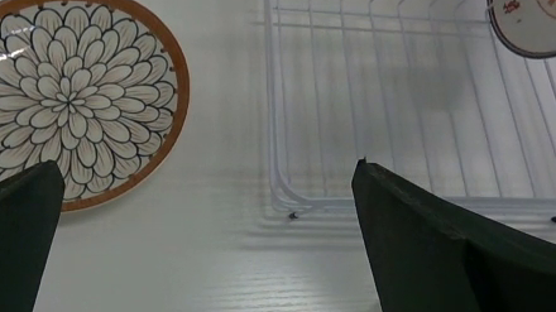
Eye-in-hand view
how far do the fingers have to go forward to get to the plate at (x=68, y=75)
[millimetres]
Moving straight along its axis, the tool tip reaches the level of the plate at (x=68, y=75) after 221 mm.
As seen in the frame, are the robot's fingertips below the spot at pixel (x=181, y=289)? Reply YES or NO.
NO.
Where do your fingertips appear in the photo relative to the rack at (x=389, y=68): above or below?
In the photo, the fingertips are below the rack at (x=389, y=68).
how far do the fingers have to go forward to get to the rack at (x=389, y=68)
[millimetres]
Moving straight along its axis, the tool tip reaches the level of the rack at (x=389, y=68) after 257 mm.
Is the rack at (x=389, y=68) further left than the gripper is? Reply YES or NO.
NO
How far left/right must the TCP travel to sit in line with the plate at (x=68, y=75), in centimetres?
The left/right displacement of the plate at (x=68, y=75) relative to the tool tip is 13 cm to the left.
